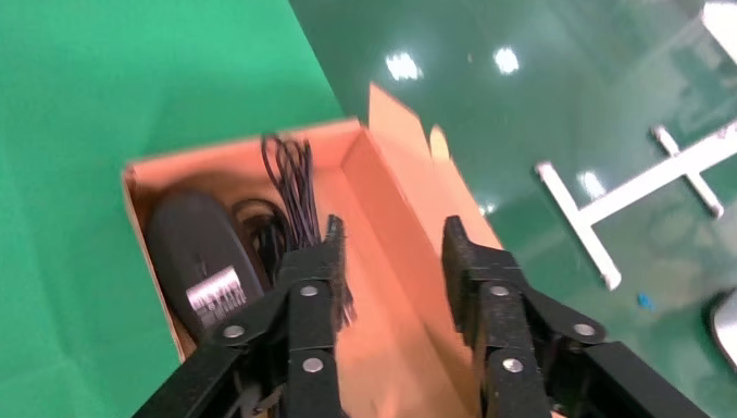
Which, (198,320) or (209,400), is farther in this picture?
(198,320)

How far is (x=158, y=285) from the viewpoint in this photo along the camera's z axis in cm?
28.4

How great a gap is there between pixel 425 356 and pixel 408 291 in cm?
5.1

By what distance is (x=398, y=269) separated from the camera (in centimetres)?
37.1

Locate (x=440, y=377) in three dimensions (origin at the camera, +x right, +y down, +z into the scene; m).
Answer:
(0.054, 0.126, 0.353)

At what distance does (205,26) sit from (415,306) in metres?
0.305

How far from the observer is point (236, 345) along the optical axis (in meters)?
0.097

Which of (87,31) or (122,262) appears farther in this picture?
(87,31)

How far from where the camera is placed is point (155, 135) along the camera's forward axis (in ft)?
1.149

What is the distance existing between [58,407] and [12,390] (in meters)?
0.024

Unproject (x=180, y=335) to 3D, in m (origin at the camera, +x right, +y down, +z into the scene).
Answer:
(-0.116, 0.078, 0.289)

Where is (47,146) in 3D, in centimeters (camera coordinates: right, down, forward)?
(-21.3, -4.1, 31.1)

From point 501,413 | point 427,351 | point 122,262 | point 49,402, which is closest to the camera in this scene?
point 501,413

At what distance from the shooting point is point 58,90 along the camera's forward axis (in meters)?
0.333

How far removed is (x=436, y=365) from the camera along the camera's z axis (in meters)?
0.356

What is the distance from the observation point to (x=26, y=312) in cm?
26.1

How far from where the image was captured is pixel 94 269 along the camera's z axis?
288 millimetres

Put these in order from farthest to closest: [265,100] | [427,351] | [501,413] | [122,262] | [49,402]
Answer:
[265,100]
[427,351]
[122,262]
[49,402]
[501,413]

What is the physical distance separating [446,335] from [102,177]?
0.267m

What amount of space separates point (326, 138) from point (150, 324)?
0.173 meters

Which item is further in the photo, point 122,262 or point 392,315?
point 392,315

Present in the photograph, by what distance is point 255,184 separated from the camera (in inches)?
13.90

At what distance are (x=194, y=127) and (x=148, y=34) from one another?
97mm
